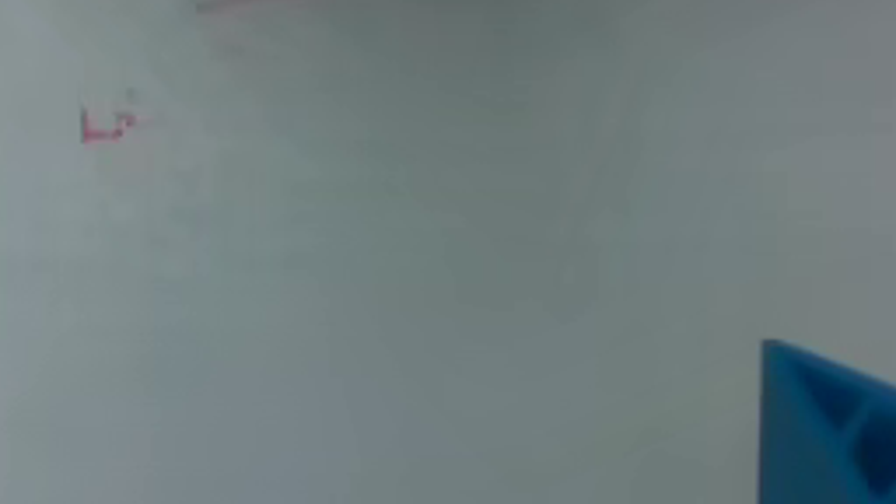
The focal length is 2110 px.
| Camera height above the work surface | 17 inches |
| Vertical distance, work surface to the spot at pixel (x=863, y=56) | 0 inches |
